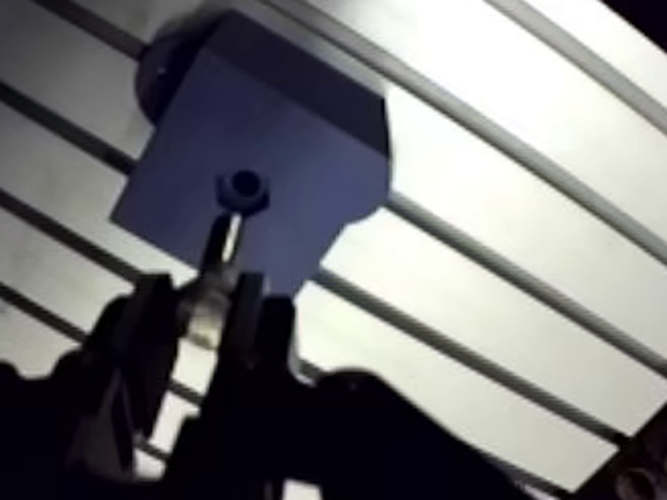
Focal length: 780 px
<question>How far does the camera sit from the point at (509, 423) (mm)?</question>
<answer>403 millimeters</answer>
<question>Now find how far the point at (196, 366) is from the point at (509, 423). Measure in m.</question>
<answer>0.167 meters</answer>
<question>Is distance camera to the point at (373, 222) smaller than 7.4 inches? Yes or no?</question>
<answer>no</answer>
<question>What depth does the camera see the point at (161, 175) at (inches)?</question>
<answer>10.5 inches</answer>
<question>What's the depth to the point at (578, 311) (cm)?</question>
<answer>37.6 centimeters</answer>
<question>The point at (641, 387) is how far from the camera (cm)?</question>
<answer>38.9 centimeters</answer>
